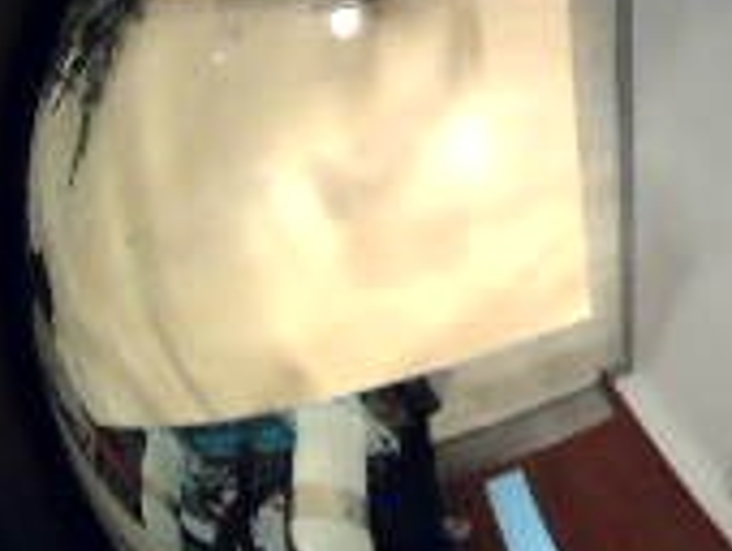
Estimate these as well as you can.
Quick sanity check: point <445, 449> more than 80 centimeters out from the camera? yep
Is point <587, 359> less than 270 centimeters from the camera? yep
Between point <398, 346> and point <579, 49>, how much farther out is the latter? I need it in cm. Estimated 31.3 centimeters.
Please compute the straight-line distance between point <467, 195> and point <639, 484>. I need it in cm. Somewhere around 150.3 centimeters.
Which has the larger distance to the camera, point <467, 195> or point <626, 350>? point <626, 350>
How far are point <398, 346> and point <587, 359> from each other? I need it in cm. approx 140.2 centimeters
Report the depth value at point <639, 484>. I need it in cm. I'd estimate 93.3 centimeters.
